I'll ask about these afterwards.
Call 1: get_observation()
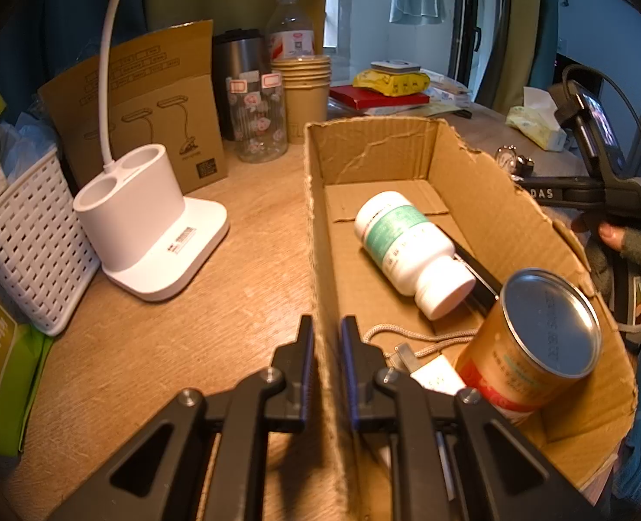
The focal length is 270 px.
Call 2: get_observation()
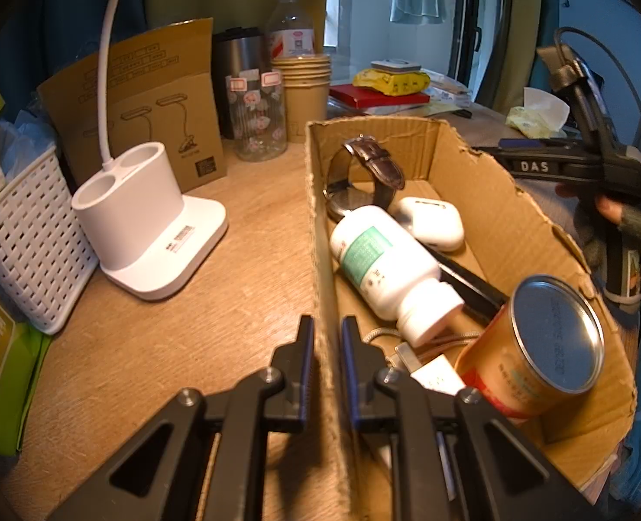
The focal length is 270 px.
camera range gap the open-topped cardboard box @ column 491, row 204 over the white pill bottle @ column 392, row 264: 2.9 centimeters
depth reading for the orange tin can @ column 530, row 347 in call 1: 6.5 centimeters
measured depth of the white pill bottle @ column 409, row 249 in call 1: 13.3 centimeters
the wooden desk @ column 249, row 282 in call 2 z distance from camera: 17.1 centimeters
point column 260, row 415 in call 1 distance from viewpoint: 6.2 centimeters
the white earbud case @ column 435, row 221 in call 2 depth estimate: 17.2 centimeters
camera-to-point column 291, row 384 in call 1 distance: 7.5 centimeters
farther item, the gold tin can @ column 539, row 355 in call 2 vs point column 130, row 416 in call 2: Point column 130, row 416 in call 2
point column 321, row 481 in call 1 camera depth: 9.2 centimeters
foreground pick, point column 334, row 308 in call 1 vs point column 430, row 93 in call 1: Point column 334, row 308 in call 1
